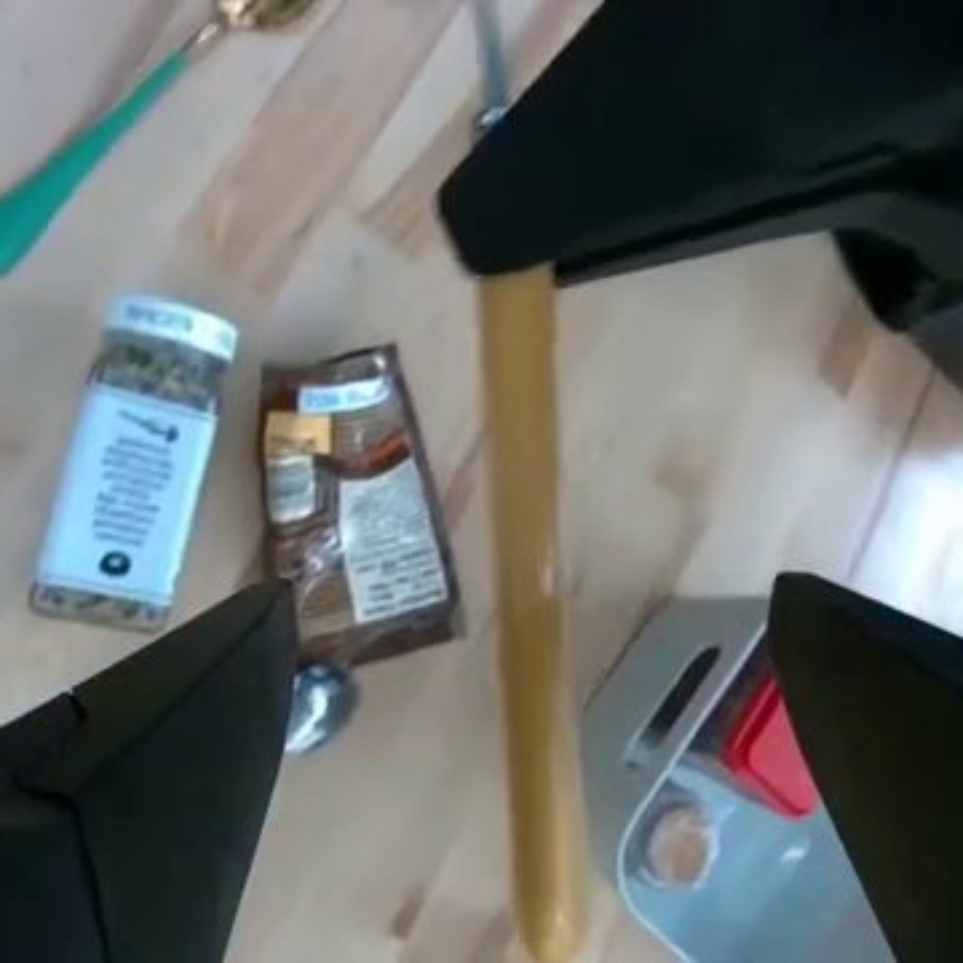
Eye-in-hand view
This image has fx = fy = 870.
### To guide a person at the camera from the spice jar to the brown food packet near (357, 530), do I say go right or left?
right

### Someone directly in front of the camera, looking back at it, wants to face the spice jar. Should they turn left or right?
right

